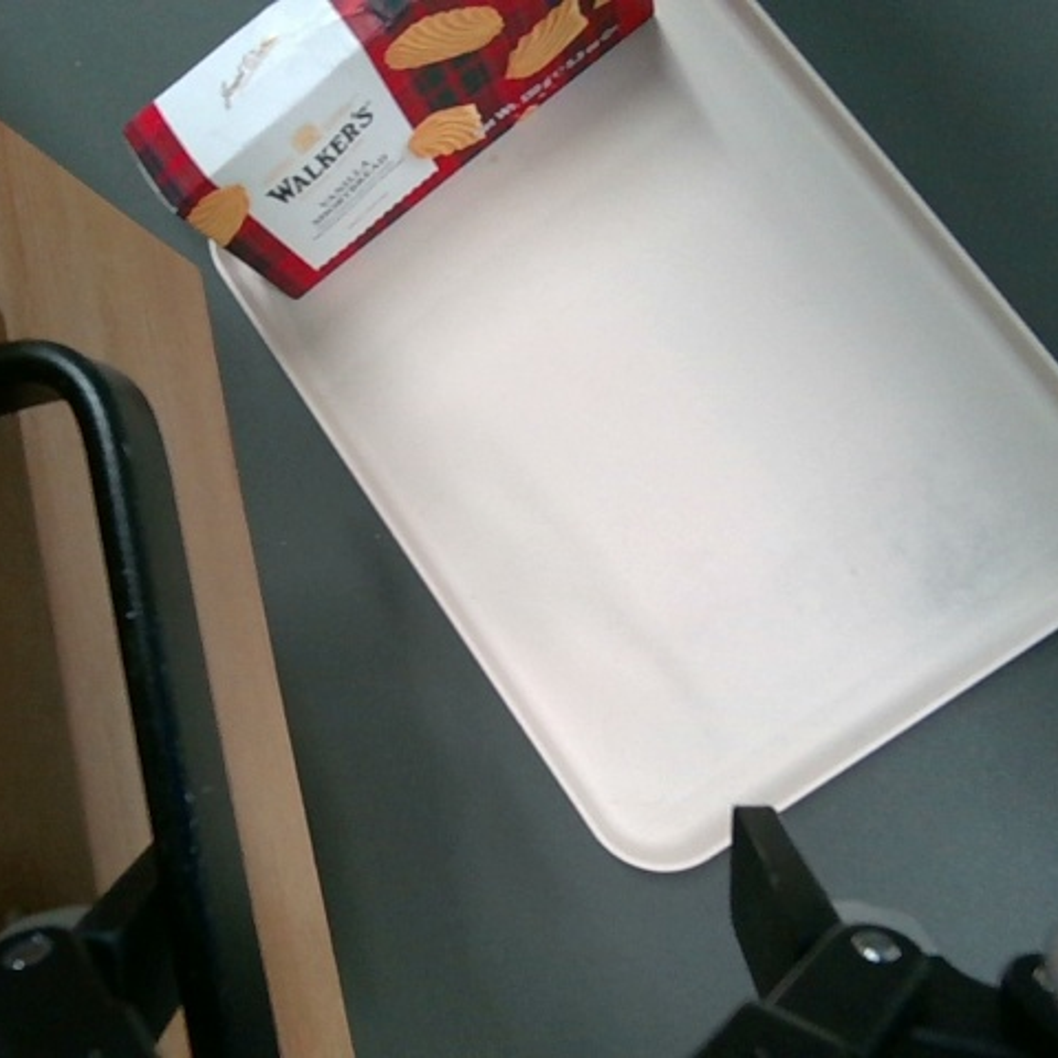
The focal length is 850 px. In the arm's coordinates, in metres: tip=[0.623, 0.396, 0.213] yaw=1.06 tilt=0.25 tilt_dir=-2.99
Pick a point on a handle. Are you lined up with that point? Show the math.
Handle: at (142, 620)
Spot straight below the gripper: (588, 682)
Error right in the picture: about -0.038 m
Error up in the picture: about 0.039 m
Picture right, in the arm's axes = (cos(yaw), sin(yaw)) = (cos(1.06), sin(1.06)) = (0.489, 0.872)
Picture up, in the arm's axes = (-sin(yaw), cos(yaw)) = (-0.872, 0.489)
Move = error right * picture right + error up * picture up = -0.038 * (0.489, 0.872) + 0.039 * (-0.872, 0.489) = (-0.053, -0.014) m
Goal = tip + move = (0.623, 0.396) + (-0.053, -0.014) = (0.570, 0.382) m
Distance to move = sqrt((-0.053)^2 + (-0.014)^2) = 0.055 m
Lined up (within 0.02 m)? 0.055 >= 0.02, so no
